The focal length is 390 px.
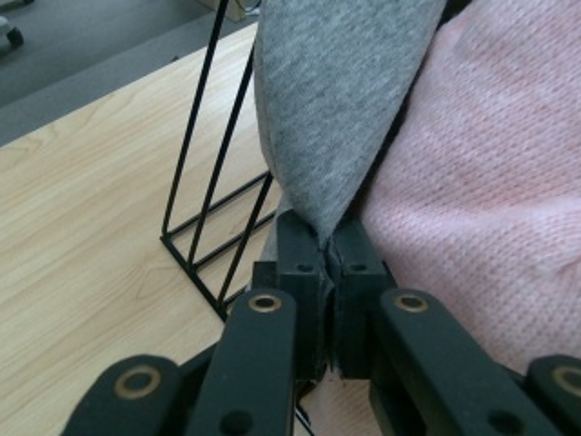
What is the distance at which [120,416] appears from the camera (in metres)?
0.048

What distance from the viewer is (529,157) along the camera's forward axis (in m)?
0.074

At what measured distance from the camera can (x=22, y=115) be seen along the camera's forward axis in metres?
1.187

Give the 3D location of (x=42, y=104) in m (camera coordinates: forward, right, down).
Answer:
(1.218, -0.796, -0.364)

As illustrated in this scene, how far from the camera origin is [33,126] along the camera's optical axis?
45.79 inches

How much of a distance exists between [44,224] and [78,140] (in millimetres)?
80

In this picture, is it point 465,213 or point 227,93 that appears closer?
point 465,213

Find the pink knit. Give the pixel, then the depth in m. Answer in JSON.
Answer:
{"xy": [525, 198], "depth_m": 0.075}

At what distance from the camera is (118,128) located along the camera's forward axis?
31.0 centimetres

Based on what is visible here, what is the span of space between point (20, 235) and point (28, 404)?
111 millimetres

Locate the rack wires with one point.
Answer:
[215, 173]

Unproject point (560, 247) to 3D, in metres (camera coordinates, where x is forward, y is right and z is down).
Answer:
(0.069, 0.046, 0.005)

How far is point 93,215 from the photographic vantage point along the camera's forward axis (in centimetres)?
25.9

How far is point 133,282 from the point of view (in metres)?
0.231

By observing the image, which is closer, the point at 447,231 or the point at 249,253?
the point at 447,231

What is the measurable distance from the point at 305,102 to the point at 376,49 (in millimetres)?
17

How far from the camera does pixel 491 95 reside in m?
0.078

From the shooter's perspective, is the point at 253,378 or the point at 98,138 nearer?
the point at 253,378

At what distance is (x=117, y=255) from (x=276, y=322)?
0.687ft
